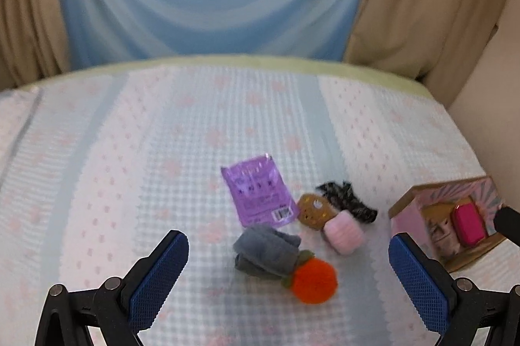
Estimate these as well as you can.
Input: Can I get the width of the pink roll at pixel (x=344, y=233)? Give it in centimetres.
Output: 6.1
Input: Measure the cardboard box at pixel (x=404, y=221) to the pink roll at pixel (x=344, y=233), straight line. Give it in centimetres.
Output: 12.9
